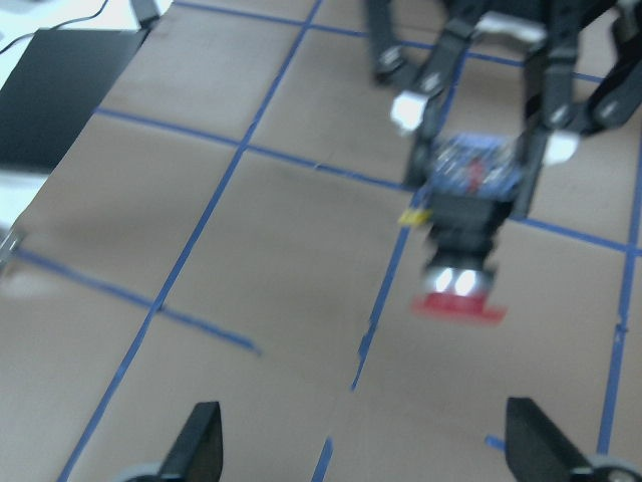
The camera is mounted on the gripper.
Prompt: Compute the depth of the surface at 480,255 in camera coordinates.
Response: 10.5 inches, roughly.

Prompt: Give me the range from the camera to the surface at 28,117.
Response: Somewhere near 27.3 inches.

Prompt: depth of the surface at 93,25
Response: It's about 31.2 inches away.

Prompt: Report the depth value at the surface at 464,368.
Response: 18.7 inches or so.

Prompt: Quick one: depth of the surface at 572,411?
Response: Approximately 17.7 inches.

